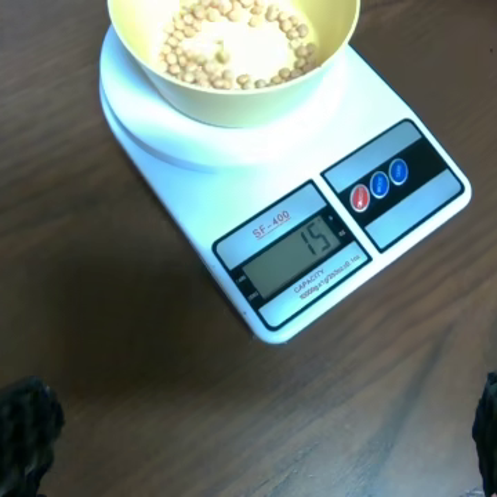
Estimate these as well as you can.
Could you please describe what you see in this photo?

A white digital kitchen scale sits on a dark brown wood-grain surface, with a pale yellow bowl resting on top of it. The bowl holds some small, round, beige pieces that look like beans or chickpeas, and the scale's display reads 15. Dark parts, likely the gripper's fingers, show at the left and right edges.

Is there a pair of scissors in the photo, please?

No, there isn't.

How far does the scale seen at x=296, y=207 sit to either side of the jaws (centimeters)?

right 1.4

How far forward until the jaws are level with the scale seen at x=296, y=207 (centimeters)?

15.7

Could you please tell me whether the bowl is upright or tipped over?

It is upright.

